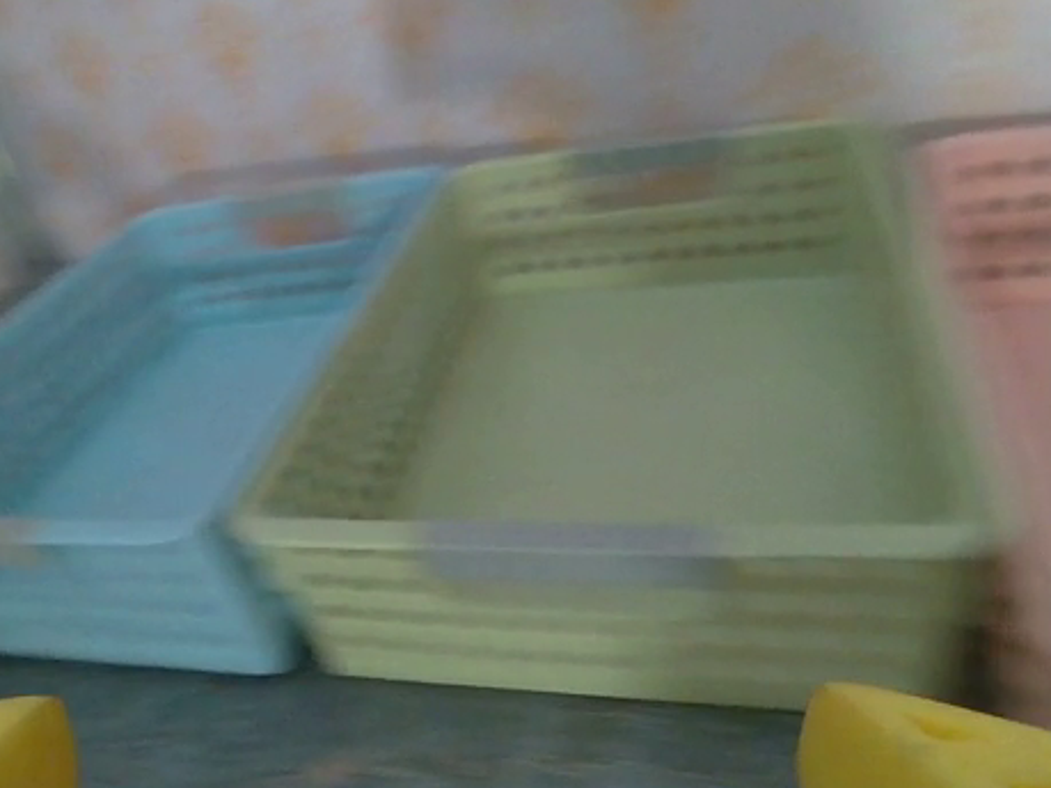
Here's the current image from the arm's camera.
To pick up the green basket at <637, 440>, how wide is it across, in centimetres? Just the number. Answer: 20.9
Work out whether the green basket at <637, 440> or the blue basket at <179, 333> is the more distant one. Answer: blue basket
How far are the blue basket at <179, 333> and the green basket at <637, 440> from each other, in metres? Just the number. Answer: 0.320
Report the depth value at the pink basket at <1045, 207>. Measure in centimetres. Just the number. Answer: 37.4
